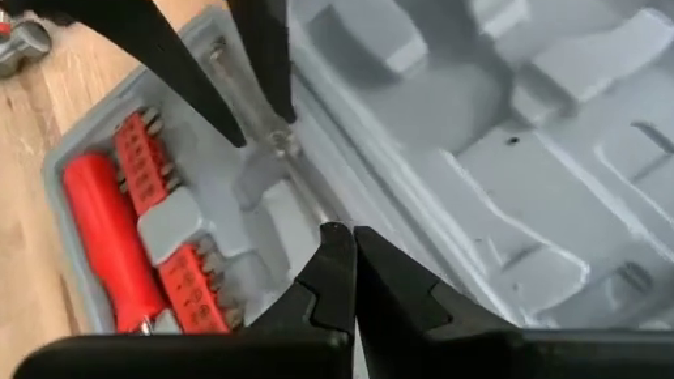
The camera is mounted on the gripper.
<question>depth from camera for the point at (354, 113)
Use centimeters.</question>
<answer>Estimated at 16.3 cm.</answer>
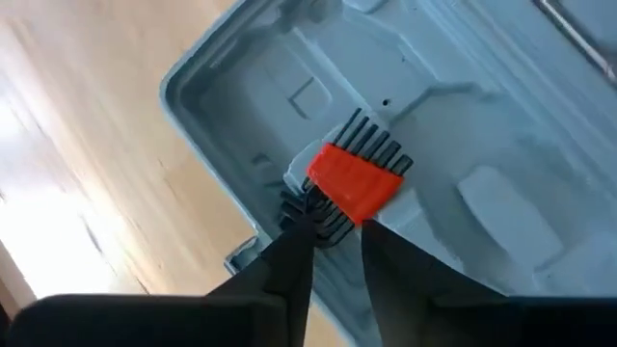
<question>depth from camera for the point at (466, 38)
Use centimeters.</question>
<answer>Estimated at 12.6 cm.</answer>
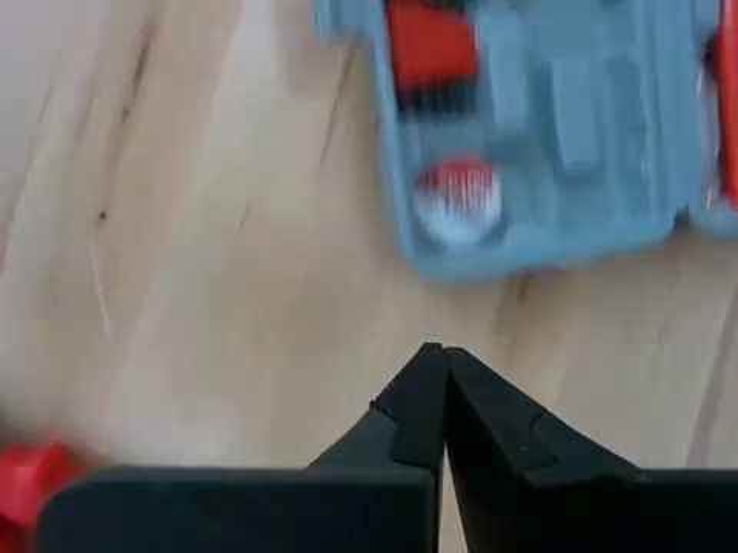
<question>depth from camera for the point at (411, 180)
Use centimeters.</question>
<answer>Estimated at 18.2 cm.</answer>
